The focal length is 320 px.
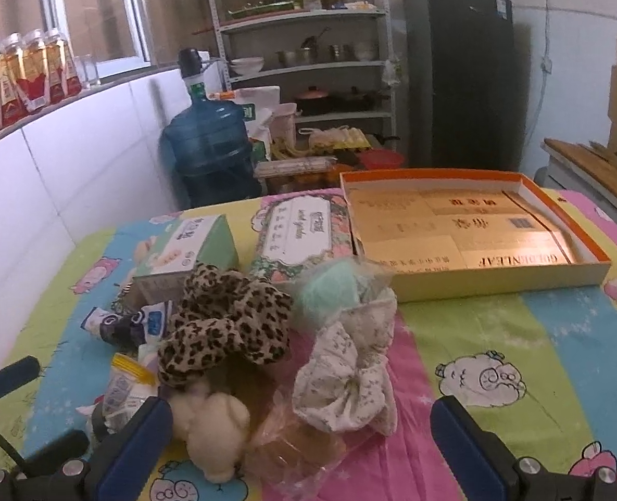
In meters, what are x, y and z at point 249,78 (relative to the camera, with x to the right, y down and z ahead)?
(-0.349, -1.072, 1.735)

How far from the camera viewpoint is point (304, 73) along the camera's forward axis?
196.0 centimetres

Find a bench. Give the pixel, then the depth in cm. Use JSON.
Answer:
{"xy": [541, 352], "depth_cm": 20.9}

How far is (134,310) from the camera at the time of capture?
0.268m

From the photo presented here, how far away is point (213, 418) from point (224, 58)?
6.496 ft

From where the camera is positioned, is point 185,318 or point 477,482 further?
point 185,318

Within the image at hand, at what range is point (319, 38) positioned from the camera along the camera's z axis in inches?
72.89

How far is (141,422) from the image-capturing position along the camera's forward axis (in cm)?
8.0

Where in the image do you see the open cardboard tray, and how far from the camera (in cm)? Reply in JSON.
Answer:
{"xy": [473, 232], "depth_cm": 33.9}

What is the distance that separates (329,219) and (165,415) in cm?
22.4

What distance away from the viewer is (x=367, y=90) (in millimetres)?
1984

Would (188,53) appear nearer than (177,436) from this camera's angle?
No

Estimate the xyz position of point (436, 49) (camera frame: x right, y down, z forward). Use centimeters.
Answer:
(70.8, -117.7, 145.2)

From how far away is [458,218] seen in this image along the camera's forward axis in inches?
14.37

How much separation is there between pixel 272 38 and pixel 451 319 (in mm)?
2243

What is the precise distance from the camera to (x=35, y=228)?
393 mm

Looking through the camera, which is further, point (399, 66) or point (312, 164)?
point (399, 66)

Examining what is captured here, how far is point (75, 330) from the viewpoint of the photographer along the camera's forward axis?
300 millimetres

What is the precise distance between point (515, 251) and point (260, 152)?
115.2cm
